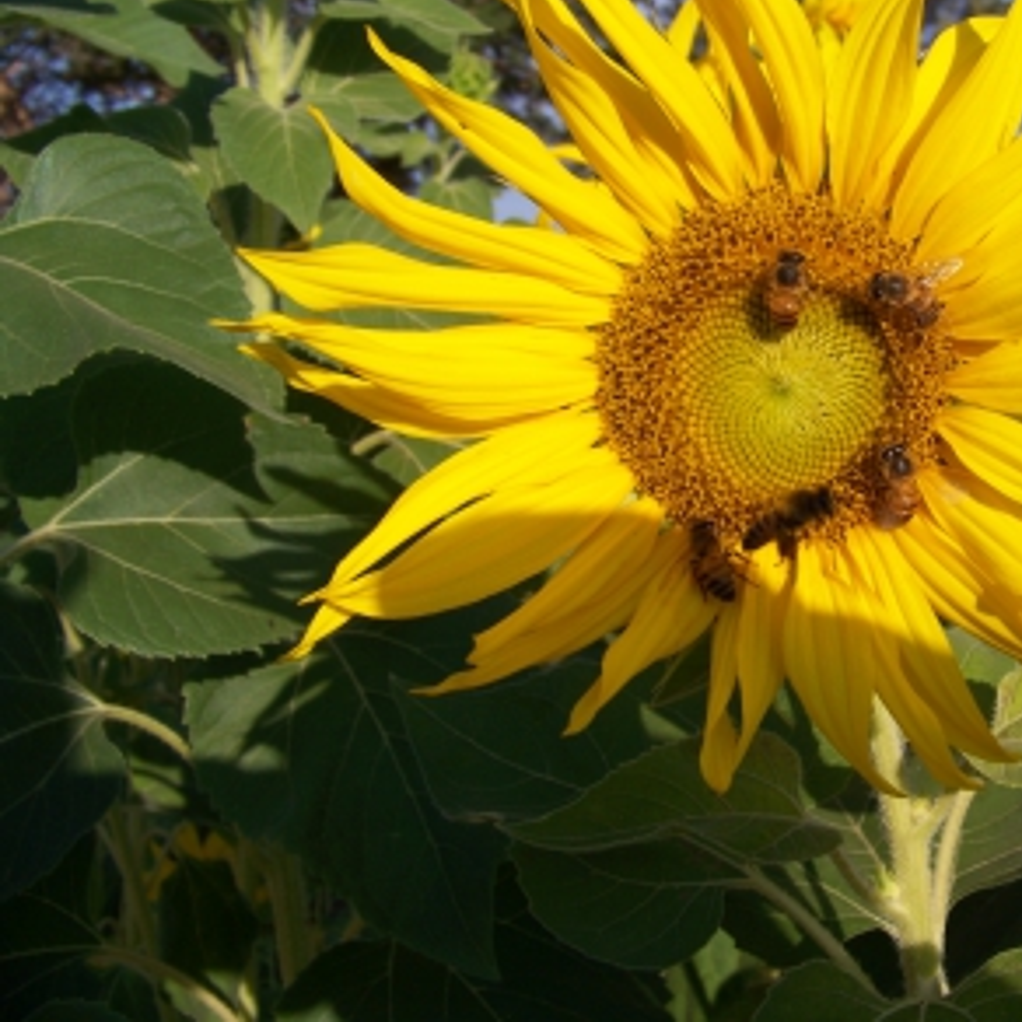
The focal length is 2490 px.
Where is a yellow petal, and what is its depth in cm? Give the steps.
Location: (421, 285)
Opposite edges: (246, 260), (610, 309)
Span in the image = √((610 - 246)² + (309 - 260)²) = 367 px
Real span ≈ 5.8 cm
Distance from the camera = focal length · real span / span in the image = 2490 · 5.8 / 367 = 39.4 cm
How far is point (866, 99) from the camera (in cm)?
38.8
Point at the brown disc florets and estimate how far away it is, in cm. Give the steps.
Location: (768, 365)
Opposite edges: (670, 516), (869, 215)
Span in the image = √((869 - 670)² + (516 - 215)²) = 361 px
Real span ≈ 5.9 cm
Distance from the camera = focal length · real span / span in the image = 2490 · 5.9 / 361 = 40.7 cm
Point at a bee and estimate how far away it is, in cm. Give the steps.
Location: (911, 292)
Opposite edges: (869, 299), (960, 267)
Span in the image = √((960 - 869)² + (299 - 267)²) = 96 px
Real span ≈ 1.5 cm
Distance from the camera = focal length · real span / span in the image = 2490 · 1.5 / 96 = 38.9 cm
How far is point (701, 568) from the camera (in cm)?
39.5
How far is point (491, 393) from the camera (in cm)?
40.5
